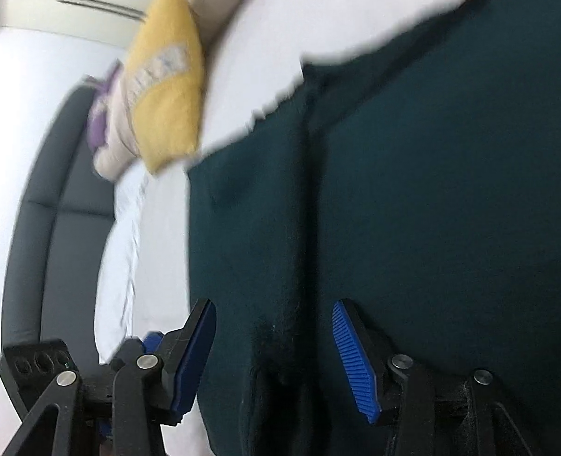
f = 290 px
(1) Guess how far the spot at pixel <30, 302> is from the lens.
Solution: Approximately 103.3 cm.
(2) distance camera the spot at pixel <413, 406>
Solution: Approximately 5.8 cm.
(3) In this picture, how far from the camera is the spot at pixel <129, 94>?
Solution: Approximately 50.2 cm.
